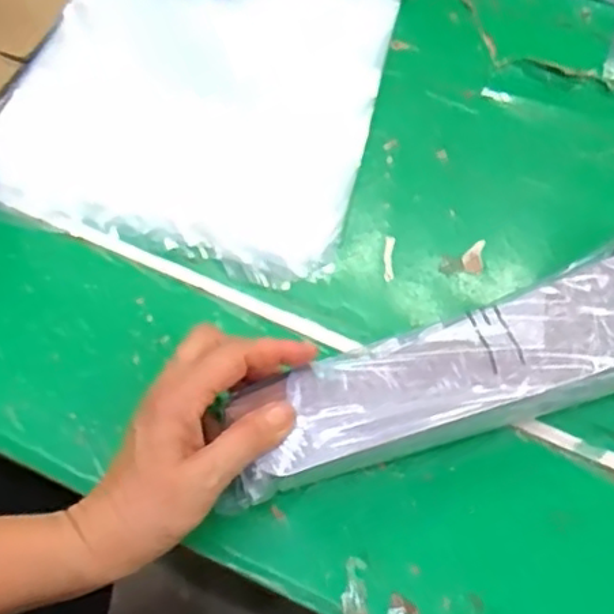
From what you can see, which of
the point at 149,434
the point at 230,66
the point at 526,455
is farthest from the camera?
the point at 230,66

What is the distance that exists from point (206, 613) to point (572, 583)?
705mm

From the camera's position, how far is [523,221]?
0.525 m

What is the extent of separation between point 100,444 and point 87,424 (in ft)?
0.053

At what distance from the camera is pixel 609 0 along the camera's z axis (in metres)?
0.621

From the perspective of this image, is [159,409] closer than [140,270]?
Yes

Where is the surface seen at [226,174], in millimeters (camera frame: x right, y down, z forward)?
(-55, -89, 532)

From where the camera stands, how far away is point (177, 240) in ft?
1.702

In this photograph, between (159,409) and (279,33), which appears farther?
(279,33)

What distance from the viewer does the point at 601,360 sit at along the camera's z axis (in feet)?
1.389

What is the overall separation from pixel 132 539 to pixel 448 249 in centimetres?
28.1

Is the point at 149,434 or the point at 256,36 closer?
the point at 149,434

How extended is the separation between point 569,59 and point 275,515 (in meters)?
0.411

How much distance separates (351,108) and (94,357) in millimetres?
257

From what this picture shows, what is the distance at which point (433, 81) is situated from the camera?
58.7 cm

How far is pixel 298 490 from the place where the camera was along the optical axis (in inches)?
17.26

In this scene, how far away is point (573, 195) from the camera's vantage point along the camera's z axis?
532mm

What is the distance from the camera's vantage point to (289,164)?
1.762 ft

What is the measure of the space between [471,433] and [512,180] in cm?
19.8

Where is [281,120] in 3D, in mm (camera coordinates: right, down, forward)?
(-18, -130, 552)

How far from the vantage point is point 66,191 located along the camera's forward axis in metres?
0.539

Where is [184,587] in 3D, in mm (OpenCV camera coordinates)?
(-171, 393, 1025)

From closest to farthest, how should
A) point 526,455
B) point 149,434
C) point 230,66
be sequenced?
1. point 149,434
2. point 526,455
3. point 230,66
